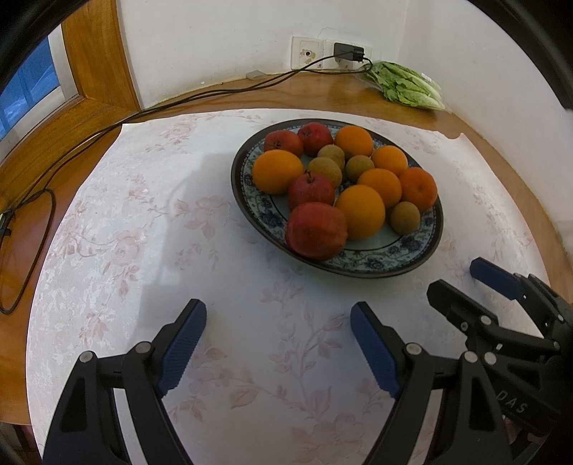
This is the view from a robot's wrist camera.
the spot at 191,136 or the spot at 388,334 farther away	the spot at 191,136
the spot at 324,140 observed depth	16.7 centimetres
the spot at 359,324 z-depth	10.0 centimetres
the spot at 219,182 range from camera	17.3 centimetres
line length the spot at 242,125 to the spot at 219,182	11.0 centimetres
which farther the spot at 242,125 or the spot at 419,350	the spot at 242,125
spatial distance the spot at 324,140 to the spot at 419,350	16.5 centimetres
